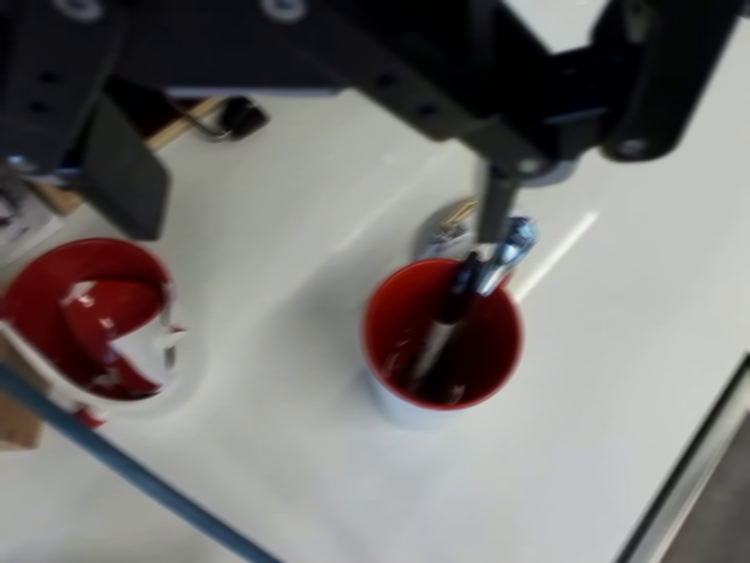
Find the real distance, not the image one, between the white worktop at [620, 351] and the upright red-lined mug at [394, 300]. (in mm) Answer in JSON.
{"value_mm": 202}
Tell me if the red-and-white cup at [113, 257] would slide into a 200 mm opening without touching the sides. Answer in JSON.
{"value": true}
